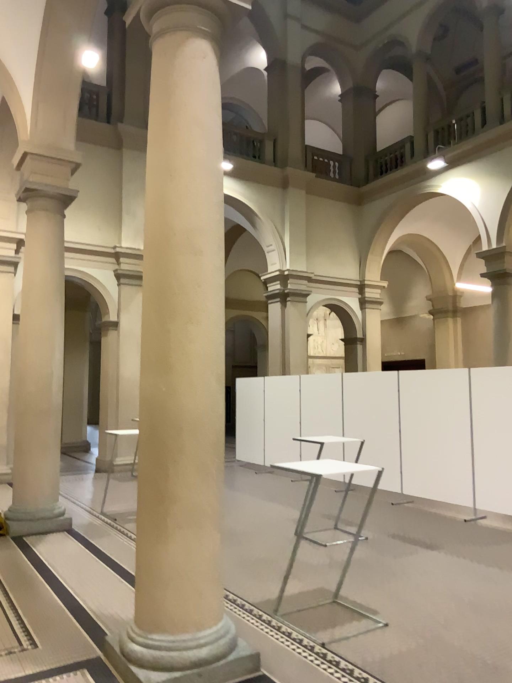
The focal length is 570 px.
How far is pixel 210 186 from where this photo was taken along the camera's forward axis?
3492 mm

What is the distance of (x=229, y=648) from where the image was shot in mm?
3273

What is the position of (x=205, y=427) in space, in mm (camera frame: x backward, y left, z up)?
(-3365, 295, -551)

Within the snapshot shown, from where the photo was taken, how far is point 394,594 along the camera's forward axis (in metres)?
4.48

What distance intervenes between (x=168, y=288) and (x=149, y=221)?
18.4 inches

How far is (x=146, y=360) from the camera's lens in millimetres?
3475

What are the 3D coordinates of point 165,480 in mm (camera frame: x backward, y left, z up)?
(-3316, 524, -855)

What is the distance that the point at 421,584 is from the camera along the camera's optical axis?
15.4 feet

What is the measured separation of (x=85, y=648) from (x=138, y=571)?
0.77 meters

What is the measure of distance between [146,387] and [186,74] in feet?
6.45

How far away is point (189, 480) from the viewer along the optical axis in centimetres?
331

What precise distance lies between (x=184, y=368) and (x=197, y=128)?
149cm

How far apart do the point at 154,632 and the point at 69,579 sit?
193 centimetres

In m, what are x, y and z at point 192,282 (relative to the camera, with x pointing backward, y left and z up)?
(-3.41, 0.38, 0.31)

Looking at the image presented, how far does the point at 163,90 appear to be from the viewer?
366cm

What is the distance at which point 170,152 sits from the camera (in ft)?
11.6

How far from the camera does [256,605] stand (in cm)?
430
